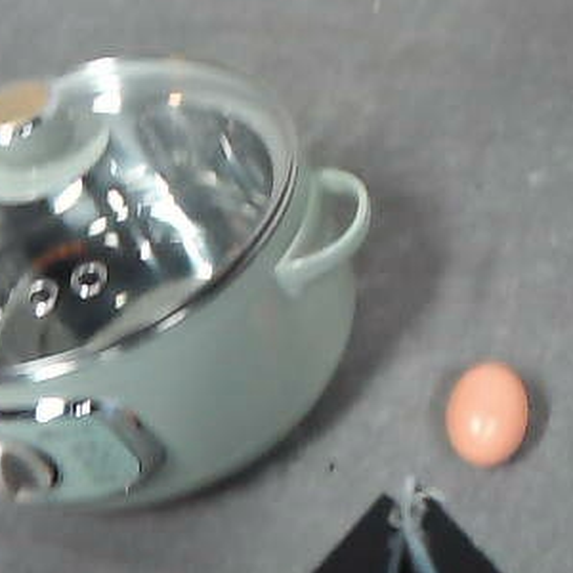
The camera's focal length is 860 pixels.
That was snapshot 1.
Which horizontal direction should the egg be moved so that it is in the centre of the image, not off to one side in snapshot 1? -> Left.
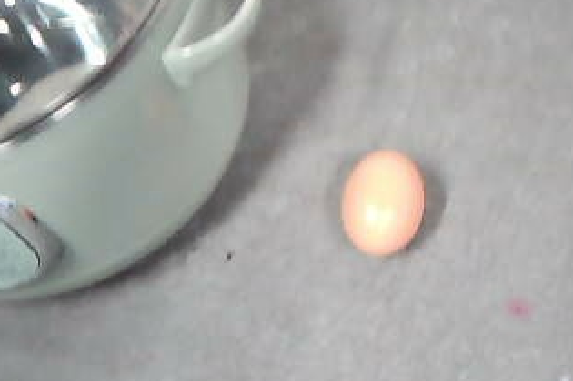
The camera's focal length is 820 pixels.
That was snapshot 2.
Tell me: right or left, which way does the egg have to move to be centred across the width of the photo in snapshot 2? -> Left.
